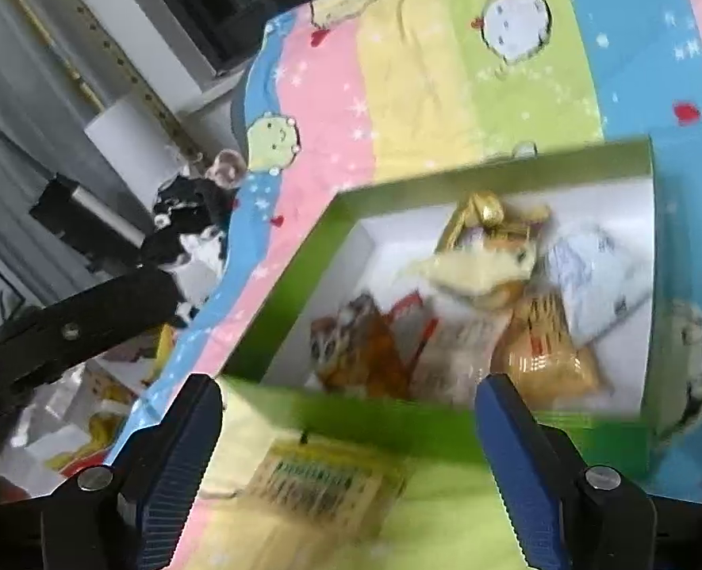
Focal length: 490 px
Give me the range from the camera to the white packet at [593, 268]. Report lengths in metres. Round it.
0.26 m
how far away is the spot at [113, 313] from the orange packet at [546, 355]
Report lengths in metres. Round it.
0.21 m
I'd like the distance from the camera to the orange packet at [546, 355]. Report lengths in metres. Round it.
0.25 m
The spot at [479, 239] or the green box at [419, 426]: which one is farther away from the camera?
the spot at [479, 239]
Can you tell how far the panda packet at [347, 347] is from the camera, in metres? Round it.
0.28 m
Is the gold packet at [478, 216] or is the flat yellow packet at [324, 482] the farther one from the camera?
the gold packet
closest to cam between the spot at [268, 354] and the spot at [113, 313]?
the spot at [113, 313]
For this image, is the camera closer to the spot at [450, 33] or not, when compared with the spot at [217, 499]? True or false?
false
